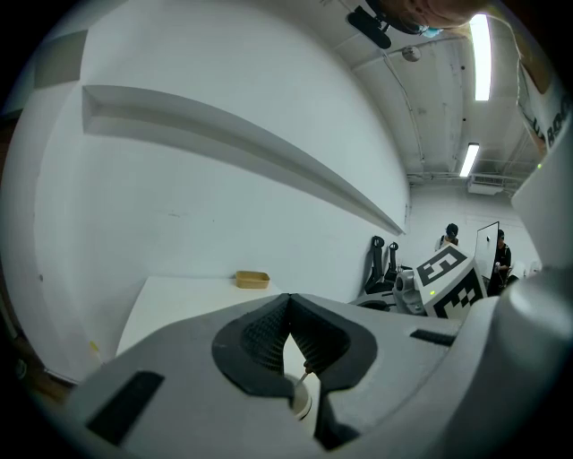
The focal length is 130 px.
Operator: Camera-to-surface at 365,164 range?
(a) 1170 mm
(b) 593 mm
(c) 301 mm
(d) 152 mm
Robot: (a) 1170 mm
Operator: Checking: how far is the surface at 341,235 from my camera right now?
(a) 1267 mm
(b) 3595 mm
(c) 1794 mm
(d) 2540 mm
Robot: (a) 1267 mm
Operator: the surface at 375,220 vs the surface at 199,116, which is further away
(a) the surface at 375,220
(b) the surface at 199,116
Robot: (a) the surface at 375,220
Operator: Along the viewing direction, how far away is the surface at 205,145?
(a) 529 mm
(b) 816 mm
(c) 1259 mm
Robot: (a) 529 mm
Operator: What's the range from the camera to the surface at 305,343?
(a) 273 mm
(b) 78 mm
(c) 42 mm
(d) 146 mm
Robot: (b) 78 mm
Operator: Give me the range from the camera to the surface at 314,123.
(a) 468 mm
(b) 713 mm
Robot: (b) 713 mm
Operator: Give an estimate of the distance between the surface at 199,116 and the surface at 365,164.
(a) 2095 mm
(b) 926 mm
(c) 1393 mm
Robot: (c) 1393 mm
